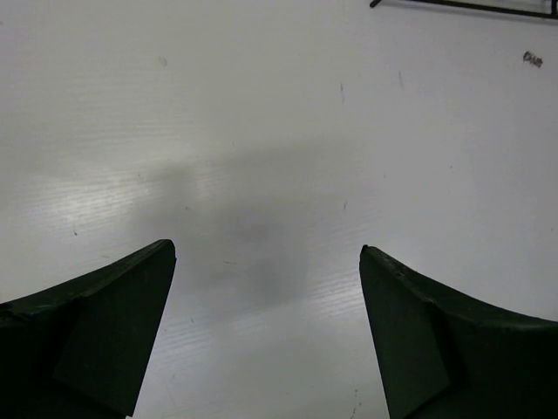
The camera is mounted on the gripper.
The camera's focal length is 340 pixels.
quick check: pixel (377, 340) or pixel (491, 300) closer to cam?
Going with pixel (377, 340).
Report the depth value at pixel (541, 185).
Pixel (541, 185) sits about 39.1 centimetres away.
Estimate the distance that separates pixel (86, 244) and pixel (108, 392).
Estimated: 19.0 centimetres.
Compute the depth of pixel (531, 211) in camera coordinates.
38.8 centimetres from the camera.
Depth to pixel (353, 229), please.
Maybe 32.2 centimetres.
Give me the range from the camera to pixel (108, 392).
Pixel (108, 392) sits about 9.4 centimetres away.
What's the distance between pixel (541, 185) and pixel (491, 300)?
They're about 14.6 centimetres apart.
